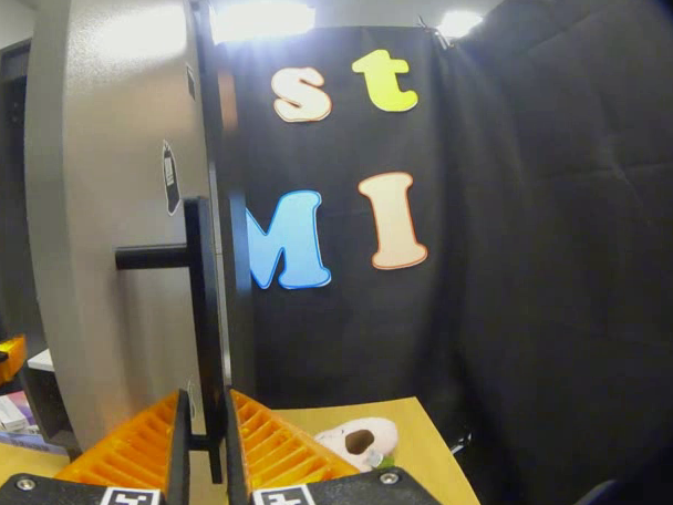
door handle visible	yes
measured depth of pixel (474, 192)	0.997 m
